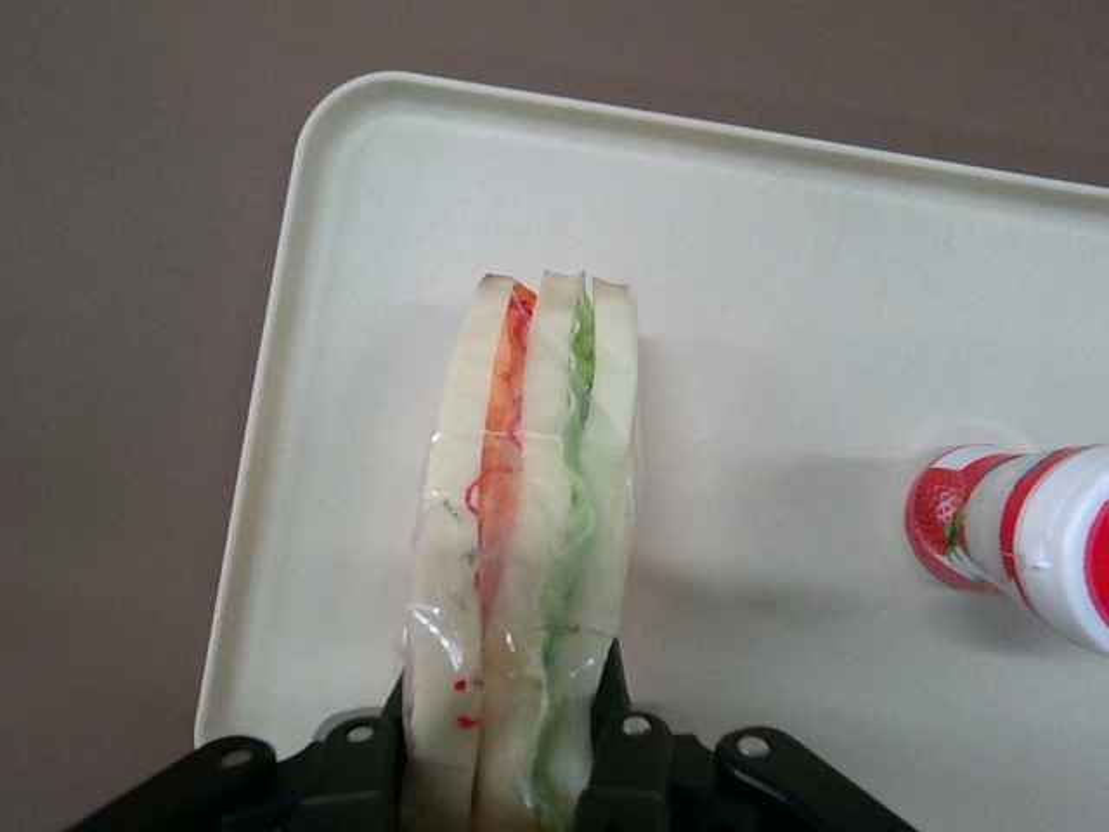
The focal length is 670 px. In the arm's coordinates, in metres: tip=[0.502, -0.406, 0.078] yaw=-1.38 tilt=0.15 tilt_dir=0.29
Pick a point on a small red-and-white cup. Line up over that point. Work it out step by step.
Small red-and-white cup: at (1021, 539)
Spot straight below the gripper: (509, 640)
Gap right in the picture ≈ 0.129 m
Gap up in the picture ≈ 0.022 m
Picture right, in the arm's axes = (cos(yaw), sin(yaw)) = (cos(-1.38), sin(-1.38)) = (0.190, -0.982)
Picture up, in the arm's axes = (-sin(yaw), cos(yaw)) = (0.982, 0.190)
Move = gap right · picture right + gap up · picture up = 0.129 · (0.190, -0.982) + 0.022 · (0.982, 0.190) = (0.046, -0.122) m
Target = tip + move = (0.502, -0.406) + (0.046, -0.122) = (0.548, -0.528) m
Distance to move = √(0.046² + (-0.122)²) = 0.130 m
Lined up already (within 0.02 m)? 0.130 ≥ 0.02, so no
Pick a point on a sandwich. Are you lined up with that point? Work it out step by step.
Sandwich: at (529, 520)
Spot straight below the gripper: (509, 640)
Gap right in the picture ≈ 0.008 m
Gap up in the picture ≈ 0.035 m
Picture right, in the arm's axes = (cos(yaw), sin(yaw)) = (cos(-1.38), sin(-1.38)) = (0.190, -0.982)
Picture up, in the arm's axes = (-sin(yaw), cos(yaw)) = (0.982, 0.190)
Move = gap right · picture right + gap up · picture up = 0.008 · (0.190, -0.982) + 0.035 · (0.982, 0.190) = (0.036, -0.001) m
Target = tip + move = (0.502, -0.406) + (0.036, -0.001) = (0.538, -0.407) m
Distance to move = √(0.036² + (-0.001)²) = 0.036 m
Lined up (within 0.02 m)? 0.036 ≥ 0.02, so no
